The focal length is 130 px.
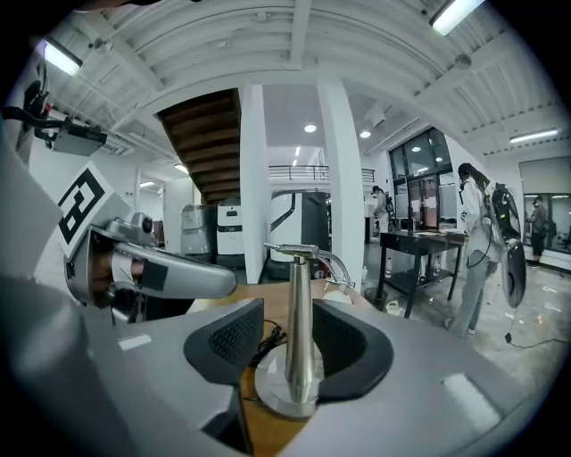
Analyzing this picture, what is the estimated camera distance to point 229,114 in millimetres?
1422

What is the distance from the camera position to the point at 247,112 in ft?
3.676

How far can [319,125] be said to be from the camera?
4.224 metres

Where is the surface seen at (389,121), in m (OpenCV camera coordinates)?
(3.901, -4.116, 3.479)

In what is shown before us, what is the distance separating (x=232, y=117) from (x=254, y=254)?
5.992 feet

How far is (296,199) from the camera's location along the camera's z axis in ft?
4.659

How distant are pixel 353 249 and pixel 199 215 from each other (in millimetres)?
2185

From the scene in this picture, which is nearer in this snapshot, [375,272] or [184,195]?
[375,272]

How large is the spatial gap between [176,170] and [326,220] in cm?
370.9

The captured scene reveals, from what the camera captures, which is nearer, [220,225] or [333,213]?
[333,213]

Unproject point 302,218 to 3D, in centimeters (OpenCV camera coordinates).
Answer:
(17.4, -13.7, 143.9)

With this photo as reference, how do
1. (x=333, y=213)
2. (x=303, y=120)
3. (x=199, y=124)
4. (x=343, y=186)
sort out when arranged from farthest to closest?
(x=303, y=120) → (x=199, y=124) → (x=333, y=213) → (x=343, y=186)

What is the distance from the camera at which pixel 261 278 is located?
1594 millimetres

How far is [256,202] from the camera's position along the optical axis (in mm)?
1578

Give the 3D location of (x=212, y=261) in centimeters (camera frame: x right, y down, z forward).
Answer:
(-121.8, 50.3, 205.9)

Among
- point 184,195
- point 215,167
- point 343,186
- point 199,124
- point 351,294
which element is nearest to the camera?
point 351,294

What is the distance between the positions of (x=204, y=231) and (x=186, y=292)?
2.271m

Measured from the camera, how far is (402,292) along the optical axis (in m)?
0.921

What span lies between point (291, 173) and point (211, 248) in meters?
4.552

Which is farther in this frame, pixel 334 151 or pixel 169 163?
pixel 169 163

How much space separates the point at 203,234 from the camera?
1.975 m

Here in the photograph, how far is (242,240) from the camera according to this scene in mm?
1847

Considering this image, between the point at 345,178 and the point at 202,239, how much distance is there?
2140mm
